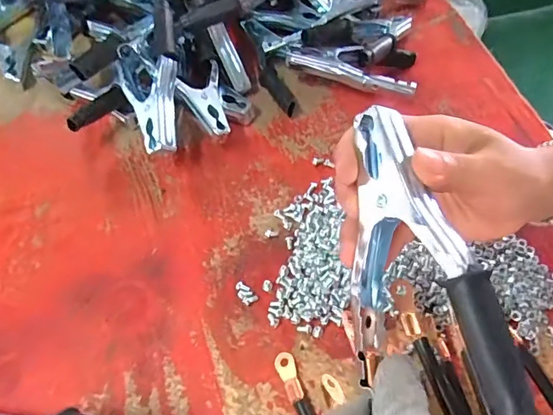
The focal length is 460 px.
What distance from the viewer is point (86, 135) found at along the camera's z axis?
48.7 cm

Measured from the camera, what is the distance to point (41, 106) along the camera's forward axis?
52.1cm

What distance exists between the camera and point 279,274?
37.9cm

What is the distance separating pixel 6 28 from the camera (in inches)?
23.56

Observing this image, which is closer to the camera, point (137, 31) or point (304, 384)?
point (304, 384)

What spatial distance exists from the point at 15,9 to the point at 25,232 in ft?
1.08

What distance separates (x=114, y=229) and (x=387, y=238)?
27.8cm

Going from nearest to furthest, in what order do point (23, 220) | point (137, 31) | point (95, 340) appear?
point (95, 340) < point (23, 220) < point (137, 31)

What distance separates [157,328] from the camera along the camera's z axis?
0.37 m

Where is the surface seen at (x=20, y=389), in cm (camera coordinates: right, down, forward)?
(-18.5, 13.3, 35.0)

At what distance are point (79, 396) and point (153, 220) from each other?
0.499 feet

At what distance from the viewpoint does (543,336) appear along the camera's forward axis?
13.15 inches

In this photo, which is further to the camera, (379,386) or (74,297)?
(74,297)

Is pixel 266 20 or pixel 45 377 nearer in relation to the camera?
pixel 45 377

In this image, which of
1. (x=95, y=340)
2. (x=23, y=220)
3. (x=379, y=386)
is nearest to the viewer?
(x=379, y=386)

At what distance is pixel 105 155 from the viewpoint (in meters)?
0.47

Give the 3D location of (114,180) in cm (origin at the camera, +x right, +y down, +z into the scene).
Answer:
(-15.2, -2.6, 44.9)

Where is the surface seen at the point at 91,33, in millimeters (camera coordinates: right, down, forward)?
(-214, -203, 554)

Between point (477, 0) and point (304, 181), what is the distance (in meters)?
1.63

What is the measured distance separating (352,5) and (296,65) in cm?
9.3

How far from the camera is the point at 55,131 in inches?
19.59

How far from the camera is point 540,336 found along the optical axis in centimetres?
33.4

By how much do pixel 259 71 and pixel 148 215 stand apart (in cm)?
20.0
